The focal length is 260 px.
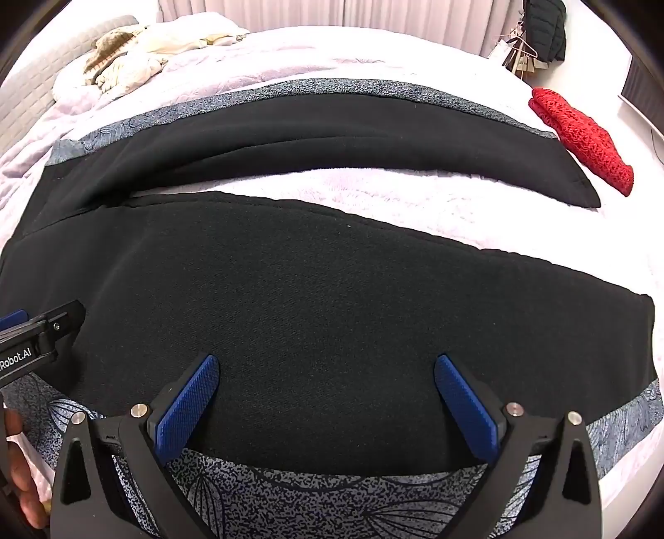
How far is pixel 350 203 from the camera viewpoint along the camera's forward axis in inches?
5.91

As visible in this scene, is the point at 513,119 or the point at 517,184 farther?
the point at 513,119

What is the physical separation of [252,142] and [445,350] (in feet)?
0.59

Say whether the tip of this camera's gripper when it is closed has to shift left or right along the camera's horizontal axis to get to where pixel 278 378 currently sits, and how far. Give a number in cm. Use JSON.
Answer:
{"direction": "left", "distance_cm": 2.1}

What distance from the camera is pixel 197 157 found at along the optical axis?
0.16 m

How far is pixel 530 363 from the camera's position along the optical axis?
9.8 centimetres

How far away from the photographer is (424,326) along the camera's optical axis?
109mm

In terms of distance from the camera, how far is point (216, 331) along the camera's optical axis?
10.8cm

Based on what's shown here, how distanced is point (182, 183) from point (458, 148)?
0.22m

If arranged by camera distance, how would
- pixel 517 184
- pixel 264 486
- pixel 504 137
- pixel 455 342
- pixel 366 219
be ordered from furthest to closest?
1. pixel 504 137
2. pixel 517 184
3. pixel 366 219
4. pixel 455 342
5. pixel 264 486

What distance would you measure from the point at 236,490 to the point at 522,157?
0.35m

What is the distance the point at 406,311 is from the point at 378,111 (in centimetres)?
20.3

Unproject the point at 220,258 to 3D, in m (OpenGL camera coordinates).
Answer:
(-0.054, 0.012, -0.123)

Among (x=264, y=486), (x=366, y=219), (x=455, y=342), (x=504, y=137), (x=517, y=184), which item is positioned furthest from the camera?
(x=504, y=137)

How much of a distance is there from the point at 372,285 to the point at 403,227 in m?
0.04

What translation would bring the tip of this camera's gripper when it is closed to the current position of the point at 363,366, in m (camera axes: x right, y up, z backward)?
(0.015, 0.001, 0.027)

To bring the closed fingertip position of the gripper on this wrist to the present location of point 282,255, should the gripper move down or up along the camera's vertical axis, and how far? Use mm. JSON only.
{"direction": "up", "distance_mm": 49}

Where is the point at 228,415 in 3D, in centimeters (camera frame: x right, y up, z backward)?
(-4.1, -5.6, -9.1)

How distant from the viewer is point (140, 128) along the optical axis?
22.1 cm

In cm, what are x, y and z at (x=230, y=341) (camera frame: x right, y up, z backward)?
(-4.3, -2.7, -10.6)

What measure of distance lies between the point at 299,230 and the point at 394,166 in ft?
0.31

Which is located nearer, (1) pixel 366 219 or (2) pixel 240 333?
(2) pixel 240 333

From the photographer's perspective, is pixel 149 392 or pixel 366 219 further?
pixel 366 219

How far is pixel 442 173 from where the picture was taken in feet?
0.56

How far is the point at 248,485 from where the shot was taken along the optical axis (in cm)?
7.6

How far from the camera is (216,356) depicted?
0.10m

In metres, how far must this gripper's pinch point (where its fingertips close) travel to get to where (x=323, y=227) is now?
0.07
